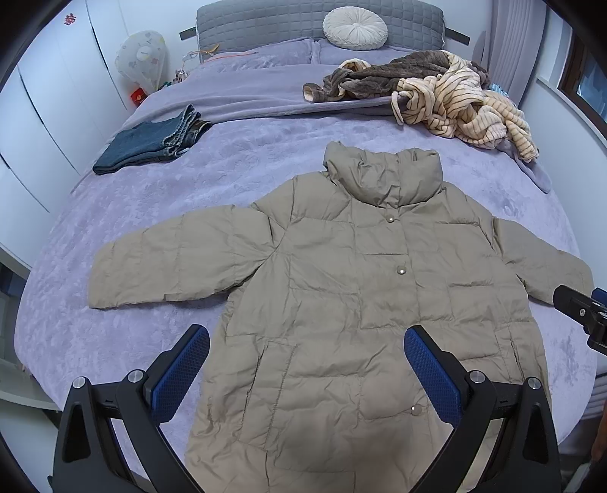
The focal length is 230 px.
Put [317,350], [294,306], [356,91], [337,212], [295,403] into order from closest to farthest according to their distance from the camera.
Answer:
[295,403] → [317,350] → [294,306] → [337,212] → [356,91]

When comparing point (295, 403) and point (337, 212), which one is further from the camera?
point (337, 212)

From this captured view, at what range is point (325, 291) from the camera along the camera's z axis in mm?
328

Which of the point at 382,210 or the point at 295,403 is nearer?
the point at 295,403

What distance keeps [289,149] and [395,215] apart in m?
0.291

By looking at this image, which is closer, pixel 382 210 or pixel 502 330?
pixel 502 330

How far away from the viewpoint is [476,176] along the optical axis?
0.449 m

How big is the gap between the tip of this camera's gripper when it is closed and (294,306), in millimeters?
190

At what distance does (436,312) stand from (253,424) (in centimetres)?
29.1

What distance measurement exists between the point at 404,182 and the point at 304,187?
0.605 ft

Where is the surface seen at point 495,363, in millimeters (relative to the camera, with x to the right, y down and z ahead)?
(278, 153, 234)

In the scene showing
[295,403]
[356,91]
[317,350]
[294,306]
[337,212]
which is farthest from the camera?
[356,91]

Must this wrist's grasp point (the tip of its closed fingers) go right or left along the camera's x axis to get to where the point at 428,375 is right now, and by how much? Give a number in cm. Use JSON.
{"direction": "right", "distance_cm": 5.3}

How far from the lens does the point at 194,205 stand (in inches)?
16.89

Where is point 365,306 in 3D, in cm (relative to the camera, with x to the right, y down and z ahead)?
(8.2, 6.5, 31.3)

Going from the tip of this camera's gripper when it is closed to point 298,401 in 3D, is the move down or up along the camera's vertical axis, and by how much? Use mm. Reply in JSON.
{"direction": "down", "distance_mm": 138}

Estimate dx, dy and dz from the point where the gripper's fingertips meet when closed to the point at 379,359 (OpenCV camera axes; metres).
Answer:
(0.092, 0.089, 0.130)

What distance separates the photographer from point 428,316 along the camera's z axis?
0.970 feet

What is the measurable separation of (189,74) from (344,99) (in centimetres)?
106.4

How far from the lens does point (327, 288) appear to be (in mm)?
330

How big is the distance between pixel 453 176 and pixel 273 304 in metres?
0.489

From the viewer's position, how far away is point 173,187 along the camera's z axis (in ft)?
1.498

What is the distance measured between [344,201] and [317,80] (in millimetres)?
638

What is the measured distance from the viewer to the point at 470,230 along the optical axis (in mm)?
355

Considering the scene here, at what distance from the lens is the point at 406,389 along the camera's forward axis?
9.37 inches

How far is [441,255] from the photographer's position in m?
0.345

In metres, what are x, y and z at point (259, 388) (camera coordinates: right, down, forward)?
(-0.059, 0.164, 0.260)
